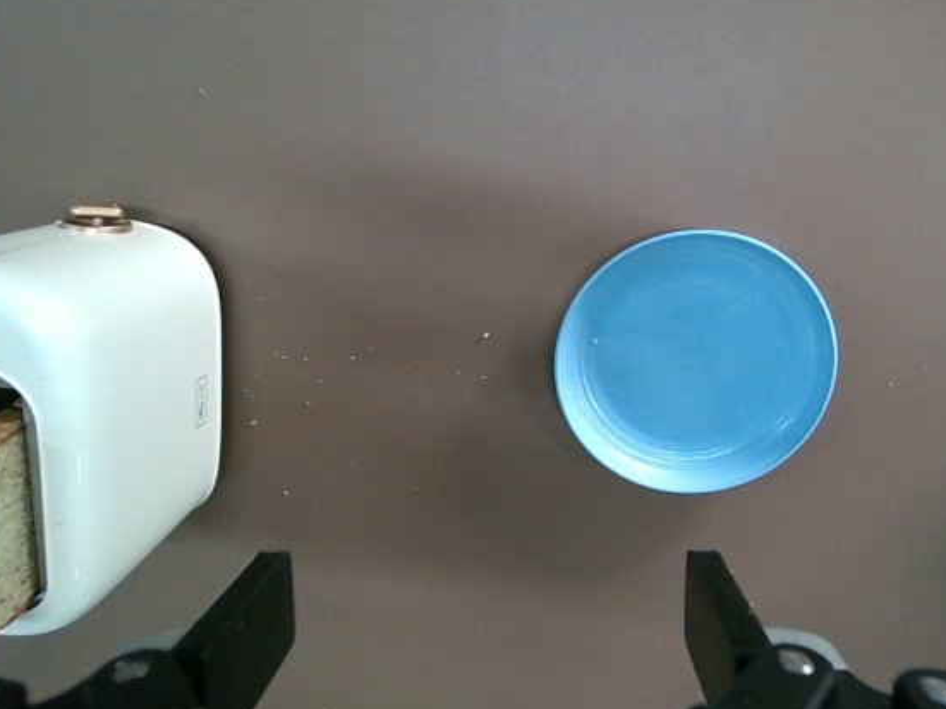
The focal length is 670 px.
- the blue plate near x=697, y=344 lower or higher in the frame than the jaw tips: Higher.
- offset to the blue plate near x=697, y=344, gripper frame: Right 5.1 in, up 0.4 in and forward 12.7 in.
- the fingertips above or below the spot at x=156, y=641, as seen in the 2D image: Above.
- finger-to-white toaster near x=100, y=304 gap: 12.3 in.
